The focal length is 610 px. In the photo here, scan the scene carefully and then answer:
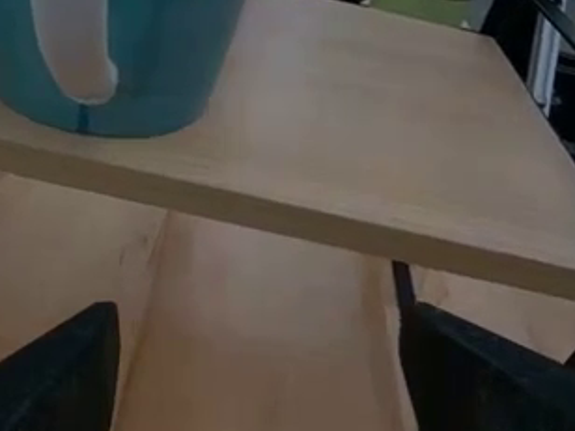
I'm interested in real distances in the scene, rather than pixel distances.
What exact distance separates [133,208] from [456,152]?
0.729 ft

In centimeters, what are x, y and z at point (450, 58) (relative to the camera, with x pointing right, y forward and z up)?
(7.8, 30.9, 7.7)

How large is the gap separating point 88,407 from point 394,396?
26.2 centimetres

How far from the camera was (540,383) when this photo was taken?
3.05 inches

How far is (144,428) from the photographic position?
0.266 meters

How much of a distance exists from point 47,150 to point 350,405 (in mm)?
210

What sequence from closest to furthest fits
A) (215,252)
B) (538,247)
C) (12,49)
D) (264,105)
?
1. (12,49)
2. (538,247)
3. (264,105)
4. (215,252)

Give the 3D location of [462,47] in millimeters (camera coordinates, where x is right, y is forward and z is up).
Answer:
(88, 326, 86)

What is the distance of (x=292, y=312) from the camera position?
0.351 meters

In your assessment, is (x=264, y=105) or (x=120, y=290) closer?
(x=264, y=105)

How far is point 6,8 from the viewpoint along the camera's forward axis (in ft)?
0.505

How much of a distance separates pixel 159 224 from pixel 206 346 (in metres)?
0.098

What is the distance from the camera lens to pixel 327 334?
34.5 cm

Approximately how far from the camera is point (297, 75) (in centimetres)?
25.0

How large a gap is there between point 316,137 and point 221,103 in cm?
3.6

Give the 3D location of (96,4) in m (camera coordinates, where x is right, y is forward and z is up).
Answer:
(-0.038, 0.117, 0.042)

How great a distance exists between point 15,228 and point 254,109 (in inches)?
7.75

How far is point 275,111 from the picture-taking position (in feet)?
0.725

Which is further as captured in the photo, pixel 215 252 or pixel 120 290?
pixel 215 252

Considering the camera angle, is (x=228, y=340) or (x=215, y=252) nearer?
(x=228, y=340)

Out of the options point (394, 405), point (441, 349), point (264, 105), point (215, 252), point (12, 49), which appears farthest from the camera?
point (215, 252)

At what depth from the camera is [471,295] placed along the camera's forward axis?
1.339 ft

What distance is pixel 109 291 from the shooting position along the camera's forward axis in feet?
1.057
